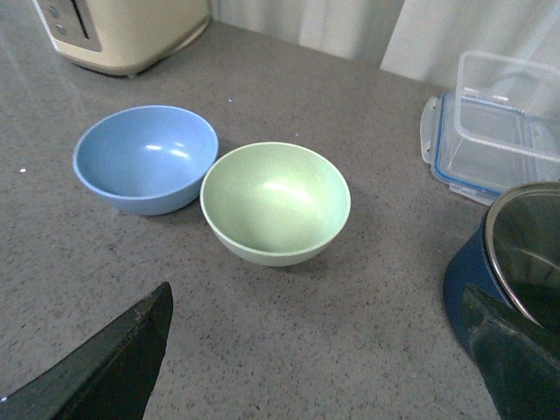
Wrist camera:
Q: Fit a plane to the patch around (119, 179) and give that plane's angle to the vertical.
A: approximately 53°
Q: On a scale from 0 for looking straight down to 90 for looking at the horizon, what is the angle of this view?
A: approximately 40°
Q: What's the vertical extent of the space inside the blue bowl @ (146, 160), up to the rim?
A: approximately 51 mm
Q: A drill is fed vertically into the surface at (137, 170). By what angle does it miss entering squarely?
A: approximately 22°
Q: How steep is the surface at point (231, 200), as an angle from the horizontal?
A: approximately 59°
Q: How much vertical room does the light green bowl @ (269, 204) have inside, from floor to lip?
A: approximately 56 mm
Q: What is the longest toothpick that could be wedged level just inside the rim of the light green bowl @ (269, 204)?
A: approximately 128 mm
